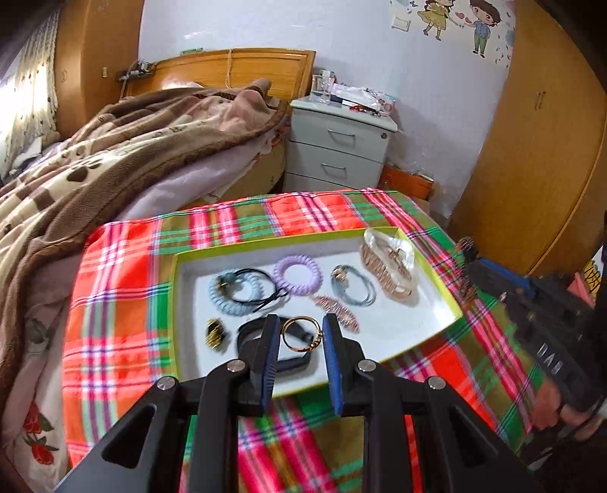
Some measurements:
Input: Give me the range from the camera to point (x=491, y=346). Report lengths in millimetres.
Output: 213 mm.
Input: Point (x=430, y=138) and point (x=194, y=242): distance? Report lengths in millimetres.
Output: 1327 mm.
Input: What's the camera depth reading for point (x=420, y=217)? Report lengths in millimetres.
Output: 388 mm.
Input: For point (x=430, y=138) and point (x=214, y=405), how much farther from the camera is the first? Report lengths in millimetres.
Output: 973 mm.
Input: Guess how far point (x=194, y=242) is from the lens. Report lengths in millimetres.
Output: 266 mm.
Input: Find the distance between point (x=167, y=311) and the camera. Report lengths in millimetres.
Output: 200 mm.
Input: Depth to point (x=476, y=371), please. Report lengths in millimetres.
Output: 191 mm.
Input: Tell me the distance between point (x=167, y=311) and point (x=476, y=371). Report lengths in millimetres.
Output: 346 mm.
